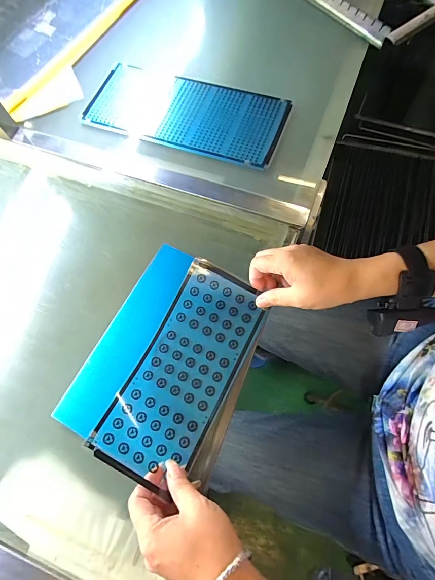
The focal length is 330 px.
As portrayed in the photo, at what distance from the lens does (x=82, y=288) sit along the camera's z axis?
0.449 metres

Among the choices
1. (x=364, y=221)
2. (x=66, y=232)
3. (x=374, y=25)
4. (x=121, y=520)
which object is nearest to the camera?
(x=121, y=520)

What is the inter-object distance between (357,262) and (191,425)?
26.1 cm

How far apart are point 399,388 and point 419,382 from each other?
0.024 m

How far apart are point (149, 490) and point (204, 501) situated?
0.195ft

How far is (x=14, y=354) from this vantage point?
415mm

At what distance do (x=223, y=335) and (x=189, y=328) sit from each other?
0.141 ft

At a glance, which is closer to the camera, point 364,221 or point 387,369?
point 387,369

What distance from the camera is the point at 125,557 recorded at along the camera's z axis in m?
0.344

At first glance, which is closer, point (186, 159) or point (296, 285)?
point (296, 285)

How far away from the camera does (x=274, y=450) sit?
51.0 centimetres

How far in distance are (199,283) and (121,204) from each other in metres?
0.182

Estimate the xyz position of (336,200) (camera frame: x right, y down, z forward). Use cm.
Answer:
(49.8, -37.3, 138.3)

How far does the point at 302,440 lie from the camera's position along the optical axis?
512 mm

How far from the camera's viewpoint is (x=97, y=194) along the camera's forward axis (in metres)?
0.496

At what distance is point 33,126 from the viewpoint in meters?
0.542

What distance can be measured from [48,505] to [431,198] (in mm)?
1539

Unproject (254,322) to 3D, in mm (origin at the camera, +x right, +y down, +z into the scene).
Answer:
(47, 41, 415)

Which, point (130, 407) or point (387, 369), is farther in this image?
point (387, 369)

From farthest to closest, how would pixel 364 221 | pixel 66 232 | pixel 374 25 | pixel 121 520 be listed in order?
pixel 364 221 → pixel 374 25 → pixel 66 232 → pixel 121 520

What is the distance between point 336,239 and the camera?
152.5cm

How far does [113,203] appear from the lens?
491mm

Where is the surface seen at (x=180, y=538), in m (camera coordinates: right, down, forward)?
(-0.031, 0.209, 0.279)
